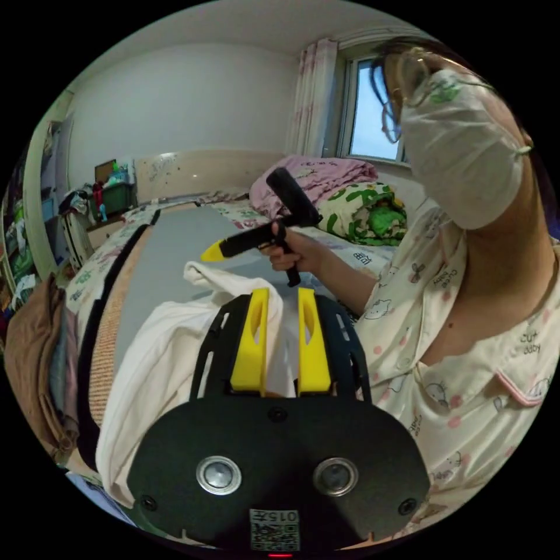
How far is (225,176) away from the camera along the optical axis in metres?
2.335

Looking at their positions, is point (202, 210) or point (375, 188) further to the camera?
point (202, 210)

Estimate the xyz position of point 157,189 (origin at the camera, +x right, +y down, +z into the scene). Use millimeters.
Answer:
(-2012, -1569, 1913)

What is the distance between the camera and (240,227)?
1041 millimetres

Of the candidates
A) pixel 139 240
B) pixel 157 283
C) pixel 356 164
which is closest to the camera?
pixel 157 283

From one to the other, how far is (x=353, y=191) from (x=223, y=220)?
1020 mm

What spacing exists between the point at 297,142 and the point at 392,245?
7.498 feet

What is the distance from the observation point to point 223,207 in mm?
1595

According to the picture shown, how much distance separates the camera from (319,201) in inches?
46.28

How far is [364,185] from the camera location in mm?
1069

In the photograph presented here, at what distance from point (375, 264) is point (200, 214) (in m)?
1.447

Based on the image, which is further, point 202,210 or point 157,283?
point 202,210

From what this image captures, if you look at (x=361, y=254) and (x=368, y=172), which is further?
(x=368, y=172)

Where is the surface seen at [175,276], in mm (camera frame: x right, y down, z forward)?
(-372, -36, 507)

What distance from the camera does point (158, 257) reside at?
604mm

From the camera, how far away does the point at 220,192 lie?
77.96 inches

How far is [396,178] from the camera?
1310 millimetres

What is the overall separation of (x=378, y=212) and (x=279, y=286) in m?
1.177

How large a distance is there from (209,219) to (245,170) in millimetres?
1950

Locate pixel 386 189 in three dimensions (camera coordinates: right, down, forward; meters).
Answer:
(0.889, -0.823, 1.080)

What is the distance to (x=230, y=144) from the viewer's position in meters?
2.086

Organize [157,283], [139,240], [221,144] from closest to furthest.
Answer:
[157,283]
[139,240]
[221,144]

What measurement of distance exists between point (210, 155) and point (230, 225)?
2.156 meters
